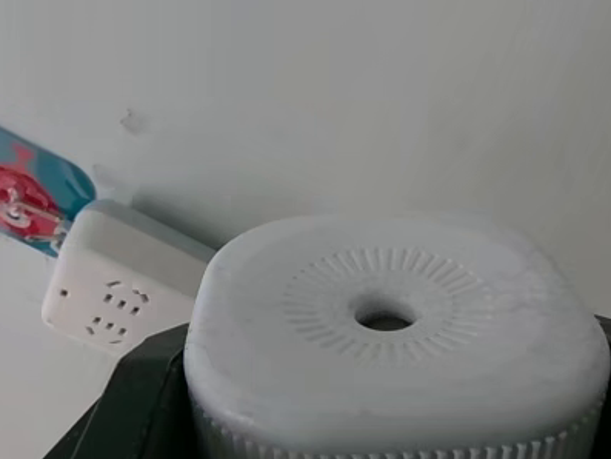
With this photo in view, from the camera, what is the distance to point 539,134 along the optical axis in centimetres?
21.4

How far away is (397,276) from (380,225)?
0.01 metres

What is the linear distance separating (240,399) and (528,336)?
1.46 inches

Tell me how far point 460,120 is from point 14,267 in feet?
0.81

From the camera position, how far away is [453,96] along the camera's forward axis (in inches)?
8.38

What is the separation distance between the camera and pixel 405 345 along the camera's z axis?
76 millimetres

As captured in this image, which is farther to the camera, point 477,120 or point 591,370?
point 477,120

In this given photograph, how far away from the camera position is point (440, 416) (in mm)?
64

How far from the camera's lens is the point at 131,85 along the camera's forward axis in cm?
23.9

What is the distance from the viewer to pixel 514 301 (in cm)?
8.2

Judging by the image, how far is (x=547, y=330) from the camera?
7.5cm

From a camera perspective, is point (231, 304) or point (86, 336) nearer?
point (231, 304)

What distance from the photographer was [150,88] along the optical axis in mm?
239

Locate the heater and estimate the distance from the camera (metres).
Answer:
[391, 379], 0.069 metres

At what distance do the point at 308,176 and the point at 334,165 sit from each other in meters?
0.01

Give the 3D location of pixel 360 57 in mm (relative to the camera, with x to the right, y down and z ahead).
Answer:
(20, -60, 213)

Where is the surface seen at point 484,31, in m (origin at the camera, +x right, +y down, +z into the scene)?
(0.058, -0.064, 0.194)

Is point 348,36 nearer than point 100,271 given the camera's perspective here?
Yes
